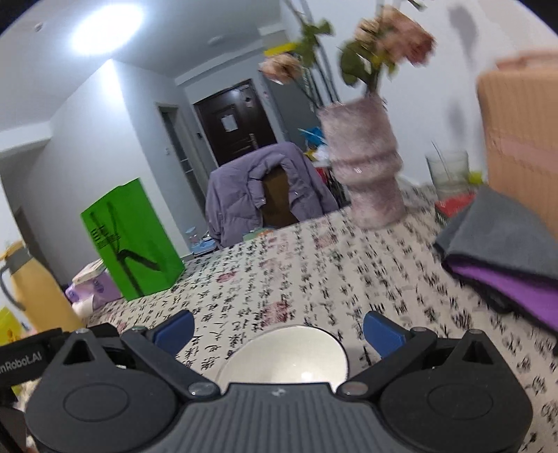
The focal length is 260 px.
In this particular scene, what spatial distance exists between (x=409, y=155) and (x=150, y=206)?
102.2cm

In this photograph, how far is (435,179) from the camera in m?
0.420

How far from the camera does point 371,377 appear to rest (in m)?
0.061

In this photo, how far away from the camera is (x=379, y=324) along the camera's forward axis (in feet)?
0.360

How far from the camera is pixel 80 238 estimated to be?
288.7 cm

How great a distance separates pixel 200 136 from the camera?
4.306 metres

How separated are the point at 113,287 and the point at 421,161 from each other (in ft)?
3.837

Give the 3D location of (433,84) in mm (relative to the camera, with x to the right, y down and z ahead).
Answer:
(457, -496, 551)

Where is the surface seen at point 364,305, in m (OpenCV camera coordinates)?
(0.108, 0.068, 0.311)

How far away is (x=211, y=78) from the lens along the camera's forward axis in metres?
3.907

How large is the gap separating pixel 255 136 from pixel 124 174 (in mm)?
2637

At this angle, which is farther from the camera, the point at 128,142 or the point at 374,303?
the point at 128,142

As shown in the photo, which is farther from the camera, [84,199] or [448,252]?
[84,199]

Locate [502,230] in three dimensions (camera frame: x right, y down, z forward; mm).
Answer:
(258, -24, 217)

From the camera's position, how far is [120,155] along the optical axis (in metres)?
2.448

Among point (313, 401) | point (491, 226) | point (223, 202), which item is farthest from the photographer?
point (223, 202)

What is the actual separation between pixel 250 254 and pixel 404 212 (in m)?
0.347

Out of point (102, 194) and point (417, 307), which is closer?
point (417, 307)

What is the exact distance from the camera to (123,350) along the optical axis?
75 millimetres

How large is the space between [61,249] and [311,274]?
4.247 meters

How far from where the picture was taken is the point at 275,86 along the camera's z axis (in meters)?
2.547

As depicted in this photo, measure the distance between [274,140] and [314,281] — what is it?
14.947 feet

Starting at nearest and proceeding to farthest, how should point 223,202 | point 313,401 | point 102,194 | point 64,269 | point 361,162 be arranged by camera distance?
point 313,401, point 361,162, point 223,202, point 102,194, point 64,269
